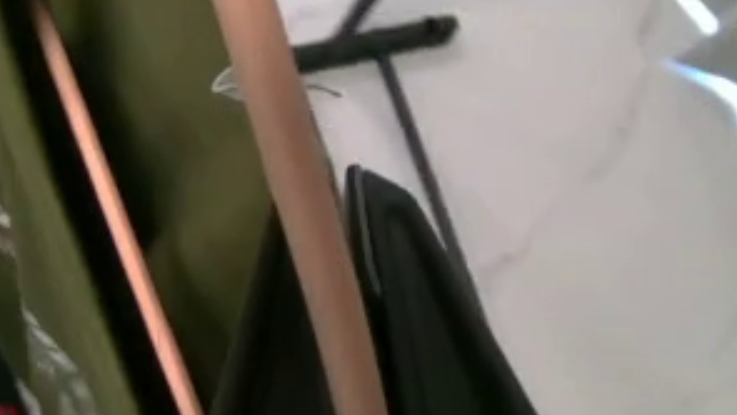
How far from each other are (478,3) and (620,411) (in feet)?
2.113

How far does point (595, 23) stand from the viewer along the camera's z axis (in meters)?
1.363

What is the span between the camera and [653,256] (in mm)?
1285

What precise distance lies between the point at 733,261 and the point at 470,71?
0.508 metres

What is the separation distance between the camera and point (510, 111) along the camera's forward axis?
4.155 ft

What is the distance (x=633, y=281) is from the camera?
49.67 inches

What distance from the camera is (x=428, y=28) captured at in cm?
121.7

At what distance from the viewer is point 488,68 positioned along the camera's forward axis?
1.271 m

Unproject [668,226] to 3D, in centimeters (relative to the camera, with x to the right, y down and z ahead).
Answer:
(45.6, 2.9, 130.8)

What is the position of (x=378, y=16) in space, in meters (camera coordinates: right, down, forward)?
(0.012, -0.287, 1.230)

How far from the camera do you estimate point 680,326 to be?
4.164 feet

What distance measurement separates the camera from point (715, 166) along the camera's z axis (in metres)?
1.368

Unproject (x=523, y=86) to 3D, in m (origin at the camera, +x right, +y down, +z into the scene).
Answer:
(0.233, -0.186, 1.285)

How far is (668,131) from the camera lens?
1357 mm

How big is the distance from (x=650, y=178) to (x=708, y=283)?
0.595 ft
